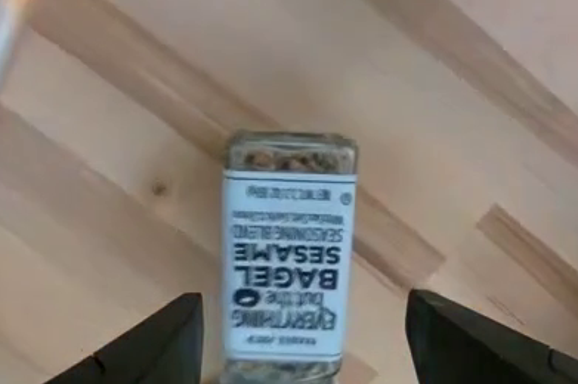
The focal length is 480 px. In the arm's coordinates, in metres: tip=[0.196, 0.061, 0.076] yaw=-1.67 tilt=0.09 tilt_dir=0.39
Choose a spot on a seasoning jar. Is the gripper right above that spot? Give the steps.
Seasoning jar: pixel (287, 291)
Where the gripper would land: (309, 254)
Offset right in the picture ~ -0.007 m
Offset up in the picture ~ -0.014 m
Picture right, in the arm's axes = (cos(yaw), sin(yaw)) = (cos(-1.67), sin(-1.67)) = (-0.099, -0.995)
Picture up, in the arm's axes = (-sin(yaw), cos(yaw)) = (0.995, -0.099)
Move = offset right * picture right + offset up * picture up = -0.007 * (-0.099, -0.995) + (-0.014) * (0.995, -0.099) = (-0.013, 0.008) m
New position = tip + move = (0.196, 0.061) + (-0.013, 0.008) = (0.183, 0.069) m
Distance to move = sqrt((-0.013)**2 + 0.008**2) = 0.015 m
Lined up (within 0.02 m)? 0.015 < 0.02, so yes
